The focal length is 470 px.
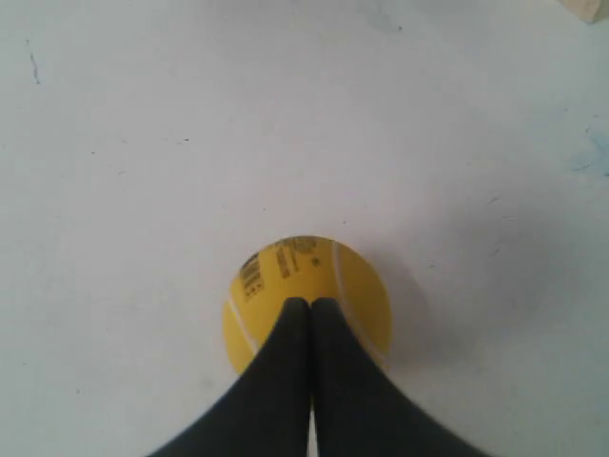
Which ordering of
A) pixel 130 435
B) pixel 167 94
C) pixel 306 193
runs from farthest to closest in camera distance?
pixel 167 94 → pixel 306 193 → pixel 130 435

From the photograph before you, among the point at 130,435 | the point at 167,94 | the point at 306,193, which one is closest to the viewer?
the point at 130,435

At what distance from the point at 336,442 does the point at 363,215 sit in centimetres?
15.4

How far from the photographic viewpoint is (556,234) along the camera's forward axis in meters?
0.20

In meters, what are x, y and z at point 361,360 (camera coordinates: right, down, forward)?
(0.011, 0.028, 0.086)

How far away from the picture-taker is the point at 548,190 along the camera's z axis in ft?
0.67

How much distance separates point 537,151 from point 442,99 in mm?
51

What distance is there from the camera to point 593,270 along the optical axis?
0.19m

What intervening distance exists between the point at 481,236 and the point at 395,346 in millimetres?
60

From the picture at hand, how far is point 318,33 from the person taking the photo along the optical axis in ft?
0.88

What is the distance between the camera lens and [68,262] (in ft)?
0.72

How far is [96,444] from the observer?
0.593 ft

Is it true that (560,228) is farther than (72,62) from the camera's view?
No

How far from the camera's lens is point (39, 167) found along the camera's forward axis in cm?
24.7

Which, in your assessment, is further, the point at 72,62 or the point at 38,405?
the point at 72,62

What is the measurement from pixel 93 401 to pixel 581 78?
26.4 cm

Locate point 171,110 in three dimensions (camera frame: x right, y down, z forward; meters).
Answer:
(-0.071, -0.052, 0.254)

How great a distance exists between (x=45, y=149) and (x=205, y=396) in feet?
0.52

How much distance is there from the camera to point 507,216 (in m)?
0.20

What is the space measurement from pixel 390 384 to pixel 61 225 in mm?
201

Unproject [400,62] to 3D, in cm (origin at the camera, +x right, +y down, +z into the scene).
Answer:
(5.2, -7.7, 25.0)

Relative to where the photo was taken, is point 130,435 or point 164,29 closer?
point 130,435

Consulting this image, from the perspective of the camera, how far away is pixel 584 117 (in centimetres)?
22.0
